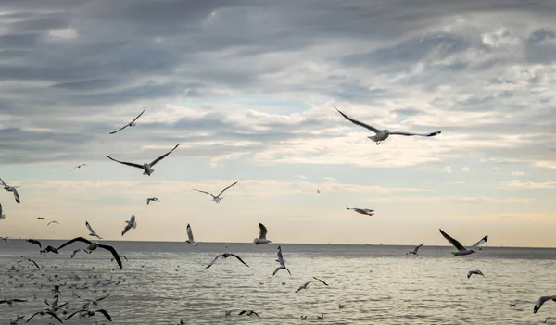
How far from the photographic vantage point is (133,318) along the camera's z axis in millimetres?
41062

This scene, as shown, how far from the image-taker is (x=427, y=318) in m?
42.5

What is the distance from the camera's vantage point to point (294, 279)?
248ft

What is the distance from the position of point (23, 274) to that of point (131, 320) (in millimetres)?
39396

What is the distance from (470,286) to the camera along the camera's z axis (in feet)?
228

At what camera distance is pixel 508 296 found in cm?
5797

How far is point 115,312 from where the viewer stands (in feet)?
142

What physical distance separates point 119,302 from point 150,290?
9559 mm

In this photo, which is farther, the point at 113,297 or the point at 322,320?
the point at 113,297

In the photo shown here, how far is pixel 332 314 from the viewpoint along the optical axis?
4347cm

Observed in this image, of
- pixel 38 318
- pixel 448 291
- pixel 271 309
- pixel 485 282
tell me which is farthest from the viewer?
pixel 485 282

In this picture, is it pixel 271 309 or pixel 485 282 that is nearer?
pixel 271 309

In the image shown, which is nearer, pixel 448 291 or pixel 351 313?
pixel 351 313

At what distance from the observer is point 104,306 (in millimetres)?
46000

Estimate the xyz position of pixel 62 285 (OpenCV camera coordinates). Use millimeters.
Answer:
(-19340, 11063, 59781)

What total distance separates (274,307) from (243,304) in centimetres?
294

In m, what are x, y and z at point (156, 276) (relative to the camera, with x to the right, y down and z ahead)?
(-14.30, 13.37, 78.12)

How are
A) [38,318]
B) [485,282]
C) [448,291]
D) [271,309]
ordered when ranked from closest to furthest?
1. [38,318]
2. [271,309]
3. [448,291]
4. [485,282]

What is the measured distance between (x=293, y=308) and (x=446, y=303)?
13.6m

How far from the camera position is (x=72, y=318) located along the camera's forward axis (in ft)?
130

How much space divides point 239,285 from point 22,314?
91.1 feet

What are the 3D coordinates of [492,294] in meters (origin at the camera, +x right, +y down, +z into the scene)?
(19.16, 11.83, 59.47)

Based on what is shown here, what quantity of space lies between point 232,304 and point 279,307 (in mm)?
3858
